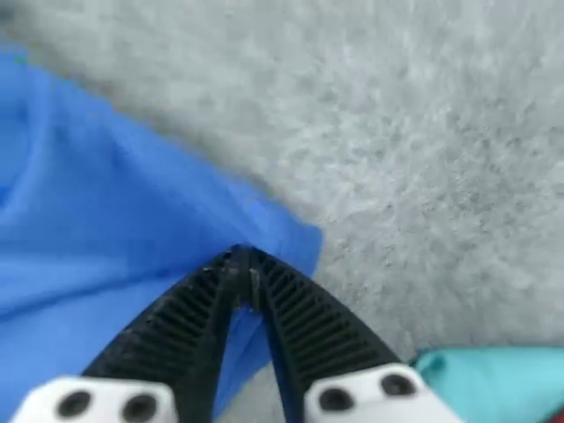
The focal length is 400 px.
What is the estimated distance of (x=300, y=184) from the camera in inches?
5.21

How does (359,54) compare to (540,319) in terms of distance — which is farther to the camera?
(540,319)

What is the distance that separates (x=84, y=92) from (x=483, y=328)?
0.543ft

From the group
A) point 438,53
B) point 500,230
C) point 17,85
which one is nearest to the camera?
point 17,85

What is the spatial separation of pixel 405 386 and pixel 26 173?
0.360ft

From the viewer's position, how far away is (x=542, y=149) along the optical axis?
0.474 feet

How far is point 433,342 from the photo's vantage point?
15.8 cm

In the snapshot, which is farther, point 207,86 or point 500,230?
point 500,230

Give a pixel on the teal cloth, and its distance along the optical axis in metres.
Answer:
(493,382), 0.140 metres

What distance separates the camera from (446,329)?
158 mm

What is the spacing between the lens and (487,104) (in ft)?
0.448

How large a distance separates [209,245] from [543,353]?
135 mm

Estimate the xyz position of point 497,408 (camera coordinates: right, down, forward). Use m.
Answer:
(0.076, 0.070, 0.137)

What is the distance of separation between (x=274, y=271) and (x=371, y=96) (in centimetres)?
6.4

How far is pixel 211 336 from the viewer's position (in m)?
0.096

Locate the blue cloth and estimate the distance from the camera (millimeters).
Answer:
(98,229), 120 millimeters

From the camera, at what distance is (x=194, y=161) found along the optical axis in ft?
0.390

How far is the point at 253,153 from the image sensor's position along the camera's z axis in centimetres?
12.7

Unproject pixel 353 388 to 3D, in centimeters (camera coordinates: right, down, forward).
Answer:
(1.4, 3.4, 7.5)
